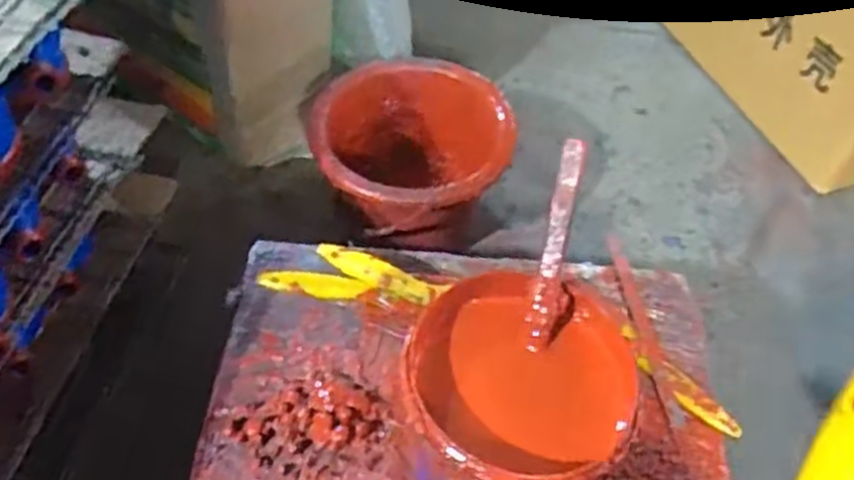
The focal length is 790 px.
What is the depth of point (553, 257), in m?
0.513
